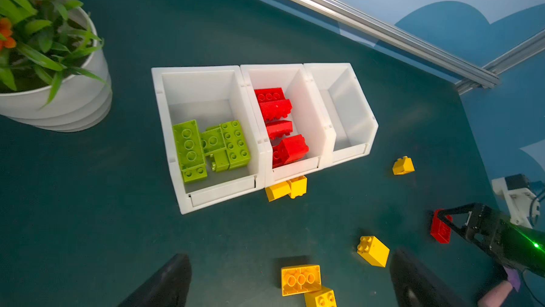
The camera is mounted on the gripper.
How do I reposition the tool tip sideways and up or down so it's aimed at the white ribbed flower pot at [63, 106] (centimetres)? -> left: 23.3 cm, then up: 2.3 cm
From the tips of the fingers, how far forward along the approach axis is the white ribbed flower pot at [63, 106] (centimetres)? -> approximately 14.9 cm
